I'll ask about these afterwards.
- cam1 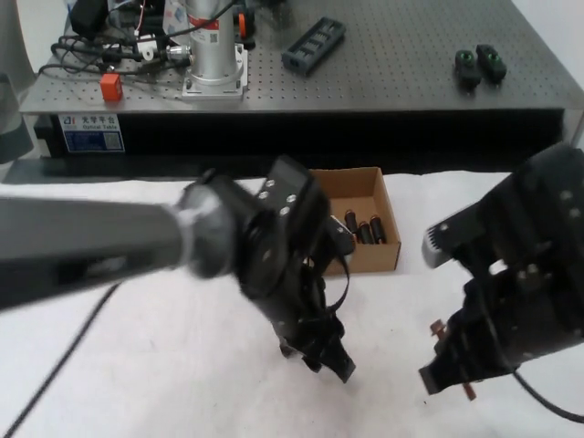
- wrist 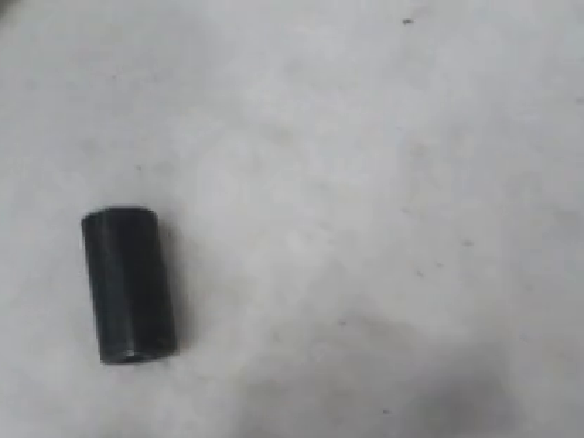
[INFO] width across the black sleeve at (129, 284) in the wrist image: 1.5 cm.
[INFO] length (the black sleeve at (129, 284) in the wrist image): 3.0 cm.
